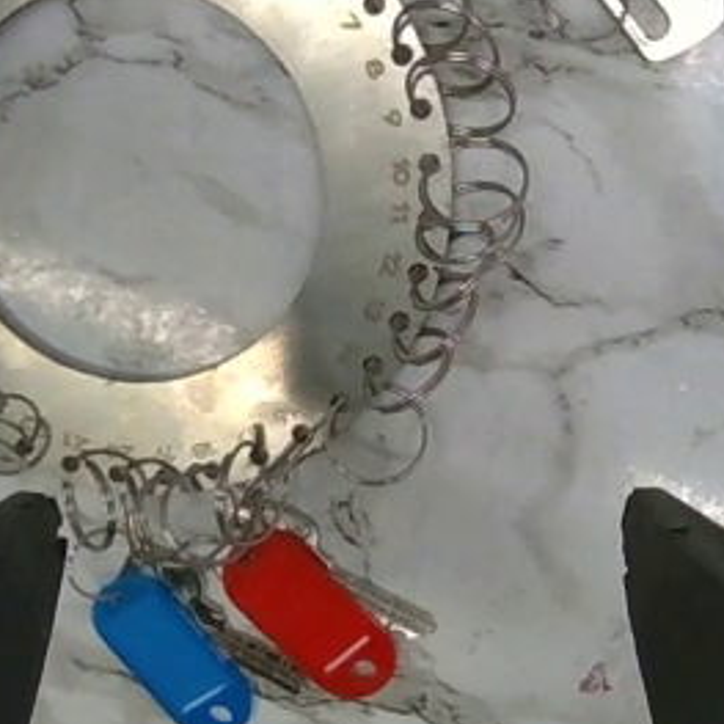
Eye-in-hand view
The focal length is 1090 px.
**Explaining to a person looking back at the camera: is the red key at (282, 587) on their right or left relative to the blue key at (141, 618)?**
Left.

**Suppose this photo were printed on window glass so it reads correctly from indoors. Seen from indoors, is the blue key at (141, 618) to the right or left of the red key at (282, 587)?**
Left.

